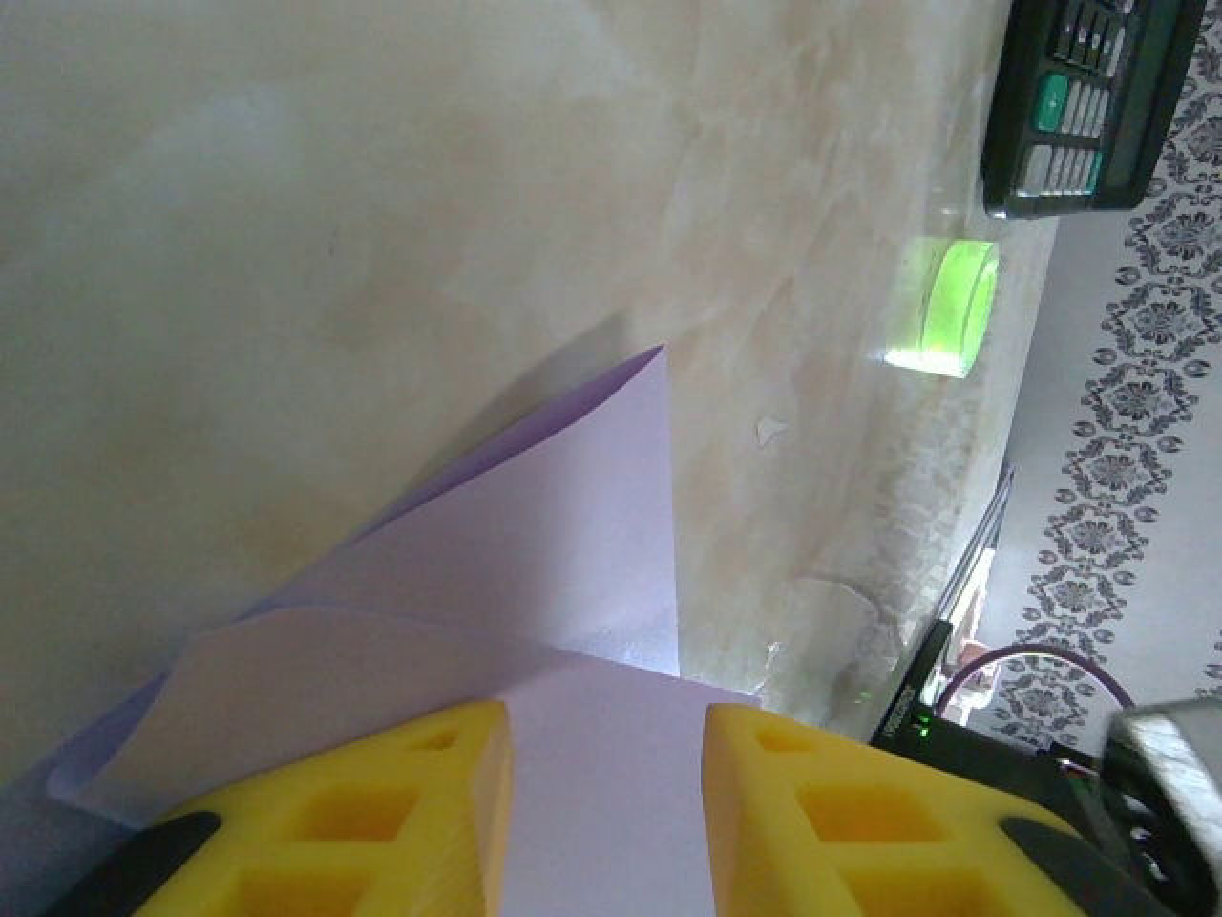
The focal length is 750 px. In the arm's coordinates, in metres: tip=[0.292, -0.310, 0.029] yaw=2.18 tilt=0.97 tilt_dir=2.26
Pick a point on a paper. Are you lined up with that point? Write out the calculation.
Paper: pixel (554, 554)
Spot straight below the gripper: (536, 705)
Error right in the picture ≈ 0.011 m
Error up in the picture ≈ 0.017 m
Picture right, in the arm's axes = (cos(yaw), sin(yaw)) = (cos(2.18), sin(2.18)) = (-0.572, 0.820)
Picture up, in the arm's axes = (-sin(yaw), cos(yaw)) = (-0.820, -0.572)
Move = error right × picture right + error up × picture up = 0.011 × (-0.572, 0.820) + 0.017 × (-0.820, -0.572) = (-0.020, -0.001) m
Goal = tip + move = (0.292, -0.310) + (-0.020, -0.001) = (0.272, -0.311) m
Length of the move = √((-0.020)² + (-0.001)²) = 0.02002 m
Lined up (within 0.02 m)? 0.02002 ≥ 0.02, so no
